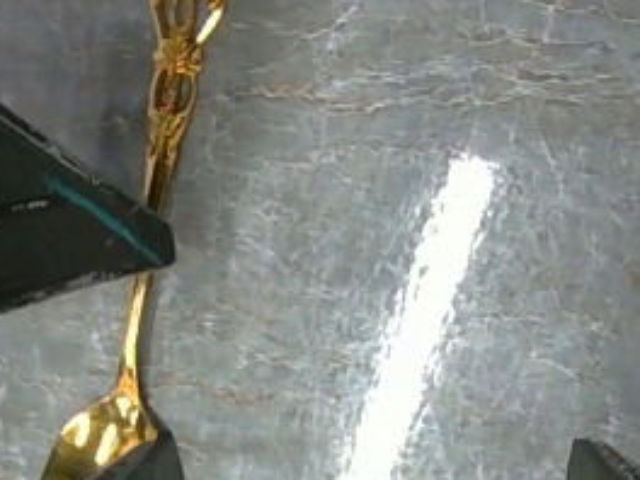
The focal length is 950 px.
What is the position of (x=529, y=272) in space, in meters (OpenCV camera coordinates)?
(0.055, 0.009, 0.248)

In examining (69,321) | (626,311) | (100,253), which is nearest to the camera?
(626,311)

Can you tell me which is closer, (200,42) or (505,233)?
(505,233)

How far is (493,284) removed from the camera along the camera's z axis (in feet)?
0.83

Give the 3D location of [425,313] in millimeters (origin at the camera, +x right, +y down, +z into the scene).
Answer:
(29, 21, 260)

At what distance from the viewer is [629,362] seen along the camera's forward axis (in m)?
0.24

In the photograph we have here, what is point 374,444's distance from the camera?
267mm

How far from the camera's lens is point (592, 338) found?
0.24m

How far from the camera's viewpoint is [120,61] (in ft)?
1.00

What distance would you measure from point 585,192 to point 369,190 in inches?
2.36

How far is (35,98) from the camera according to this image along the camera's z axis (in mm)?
318

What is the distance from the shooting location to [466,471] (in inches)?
10.04

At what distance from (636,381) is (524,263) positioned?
0.138ft

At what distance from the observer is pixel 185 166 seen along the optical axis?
11.56 inches

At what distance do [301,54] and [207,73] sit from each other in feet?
0.10

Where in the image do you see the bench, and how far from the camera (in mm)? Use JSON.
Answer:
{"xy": [633, 40], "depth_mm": 236}

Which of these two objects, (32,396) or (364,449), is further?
(32,396)
